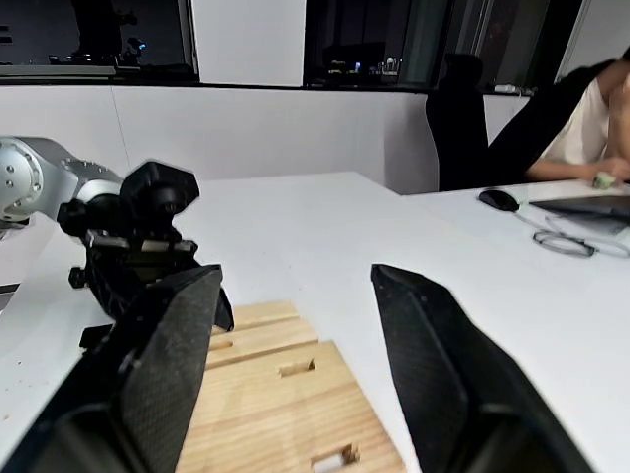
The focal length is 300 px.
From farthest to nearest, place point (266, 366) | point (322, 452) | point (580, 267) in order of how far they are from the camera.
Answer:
point (580, 267) → point (266, 366) → point (322, 452)

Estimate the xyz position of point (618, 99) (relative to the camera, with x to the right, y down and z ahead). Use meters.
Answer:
(0.973, -0.438, 0.985)

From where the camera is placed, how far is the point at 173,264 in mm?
262

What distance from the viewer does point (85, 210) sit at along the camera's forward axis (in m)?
0.257

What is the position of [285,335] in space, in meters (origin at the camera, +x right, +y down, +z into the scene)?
(-0.032, 0.108, 0.320)

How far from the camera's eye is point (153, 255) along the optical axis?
248 millimetres

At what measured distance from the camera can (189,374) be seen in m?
0.073

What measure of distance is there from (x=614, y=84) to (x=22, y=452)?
4.854 feet

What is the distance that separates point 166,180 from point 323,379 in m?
0.208

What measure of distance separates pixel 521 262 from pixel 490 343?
55.4 centimetres

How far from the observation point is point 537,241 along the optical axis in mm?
587

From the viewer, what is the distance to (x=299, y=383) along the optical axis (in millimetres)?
254

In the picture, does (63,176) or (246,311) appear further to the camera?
(246,311)

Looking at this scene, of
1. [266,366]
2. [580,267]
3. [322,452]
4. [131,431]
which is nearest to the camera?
[131,431]

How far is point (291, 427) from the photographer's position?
0.222 meters

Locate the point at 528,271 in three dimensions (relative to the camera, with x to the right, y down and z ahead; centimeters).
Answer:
(34.4, 5.7, 49.1)

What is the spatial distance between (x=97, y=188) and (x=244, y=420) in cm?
23.3

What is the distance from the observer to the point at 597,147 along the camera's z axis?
104.3 cm

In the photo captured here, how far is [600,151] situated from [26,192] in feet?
4.846

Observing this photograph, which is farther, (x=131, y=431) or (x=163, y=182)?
(x=163, y=182)

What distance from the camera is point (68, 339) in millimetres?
313

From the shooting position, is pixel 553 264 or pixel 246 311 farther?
pixel 553 264

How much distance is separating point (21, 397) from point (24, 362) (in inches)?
1.74
